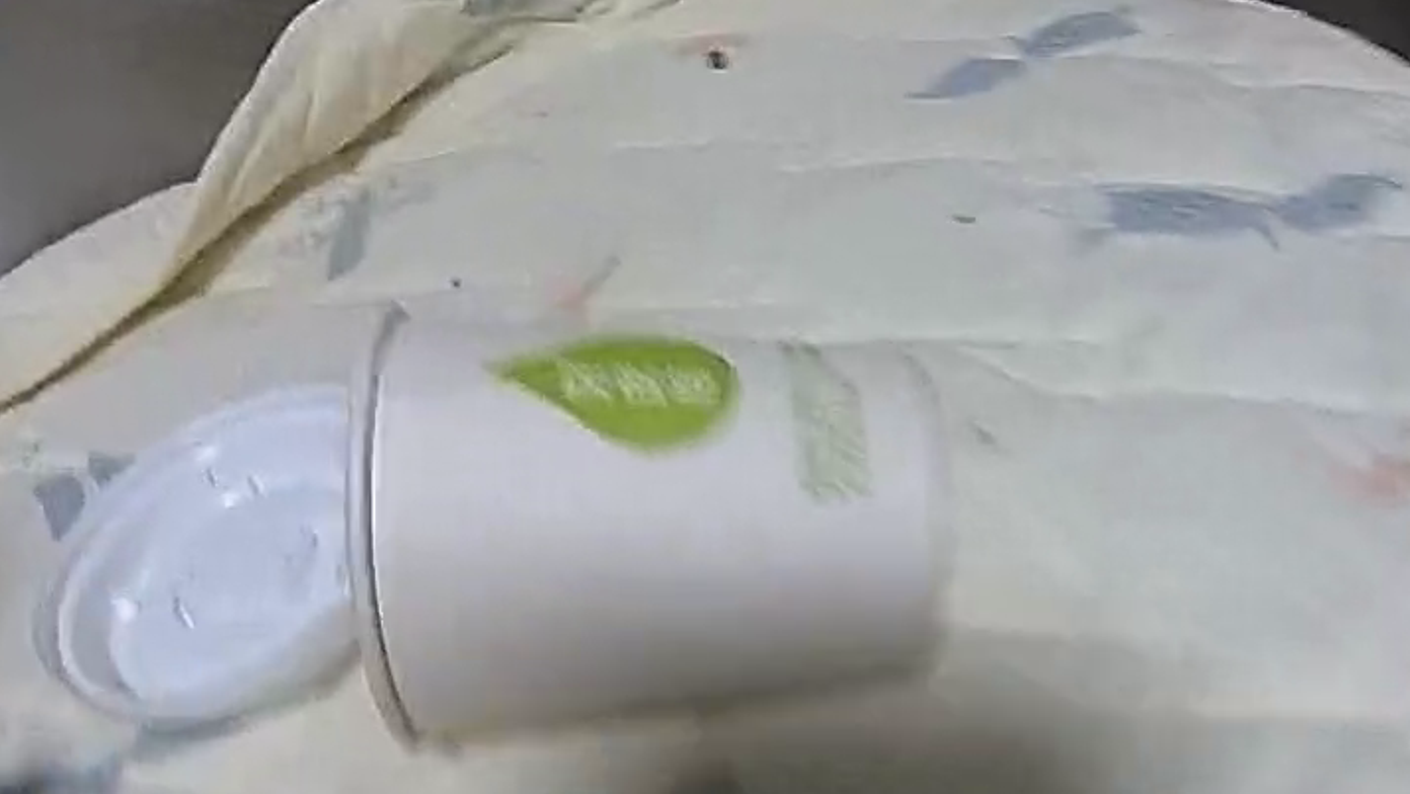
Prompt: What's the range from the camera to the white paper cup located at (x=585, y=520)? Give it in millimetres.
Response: Seen from the camera, the white paper cup located at (x=585, y=520) lies at a depth of 167 millimetres.

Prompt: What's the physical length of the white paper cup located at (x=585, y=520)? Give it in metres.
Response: Measured end to end, the white paper cup located at (x=585, y=520) is approximately 0.084 metres.

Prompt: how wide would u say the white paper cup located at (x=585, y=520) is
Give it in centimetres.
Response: To grasp the white paper cup located at (x=585, y=520), the gripper must open about 5.9 centimetres.

